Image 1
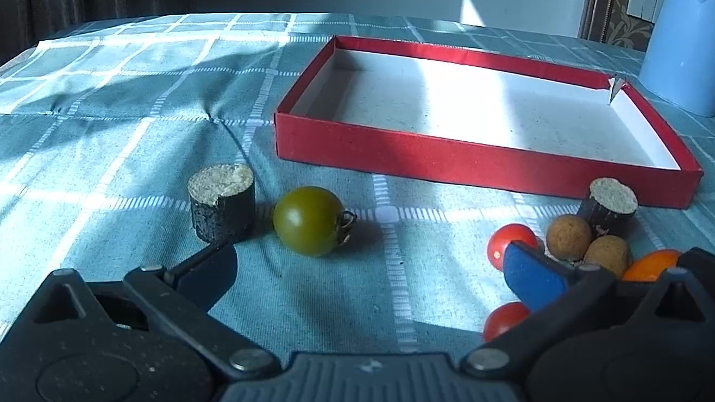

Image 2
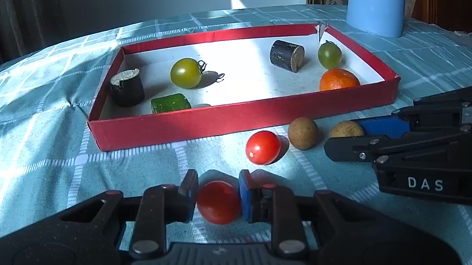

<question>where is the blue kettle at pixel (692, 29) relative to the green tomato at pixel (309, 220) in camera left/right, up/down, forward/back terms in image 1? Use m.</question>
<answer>0.477 m right / 0.195 m up / 0.235 m forward</answer>
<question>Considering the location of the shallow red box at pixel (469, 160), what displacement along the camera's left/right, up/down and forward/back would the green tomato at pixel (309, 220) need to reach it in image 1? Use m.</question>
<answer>0.088 m right / 0.025 m up / 0.061 m forward</answer>
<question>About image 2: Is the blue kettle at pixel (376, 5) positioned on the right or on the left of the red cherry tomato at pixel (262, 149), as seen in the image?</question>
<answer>right</answer>
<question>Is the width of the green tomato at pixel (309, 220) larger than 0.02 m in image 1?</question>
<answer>yes</answer>
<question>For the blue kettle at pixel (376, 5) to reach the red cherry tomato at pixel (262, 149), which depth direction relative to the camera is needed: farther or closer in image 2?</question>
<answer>closer</answer>
